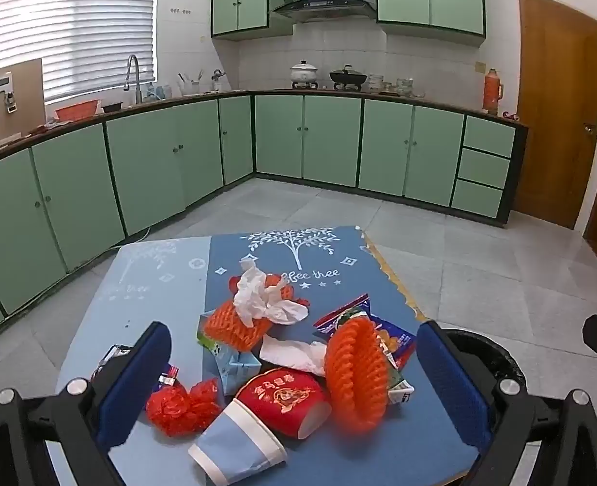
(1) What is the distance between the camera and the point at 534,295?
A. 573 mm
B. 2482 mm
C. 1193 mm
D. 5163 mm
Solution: C.
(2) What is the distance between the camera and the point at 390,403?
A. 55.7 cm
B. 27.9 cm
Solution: B.
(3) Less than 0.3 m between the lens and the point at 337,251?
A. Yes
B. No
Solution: B.
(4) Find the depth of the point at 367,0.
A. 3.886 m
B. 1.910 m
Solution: B.
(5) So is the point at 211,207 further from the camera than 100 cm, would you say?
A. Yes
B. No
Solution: A.
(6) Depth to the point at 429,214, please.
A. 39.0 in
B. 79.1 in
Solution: B.
